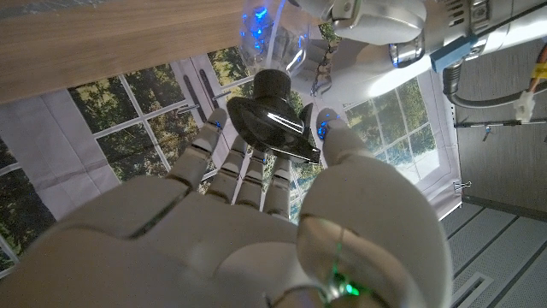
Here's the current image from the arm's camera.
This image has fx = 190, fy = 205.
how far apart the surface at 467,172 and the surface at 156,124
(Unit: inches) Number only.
98.8

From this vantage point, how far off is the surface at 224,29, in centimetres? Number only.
43.8

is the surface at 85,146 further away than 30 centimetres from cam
yes

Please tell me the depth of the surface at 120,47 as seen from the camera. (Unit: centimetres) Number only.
36.0

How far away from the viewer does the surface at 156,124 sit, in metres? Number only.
0.504

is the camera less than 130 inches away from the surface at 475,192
yes

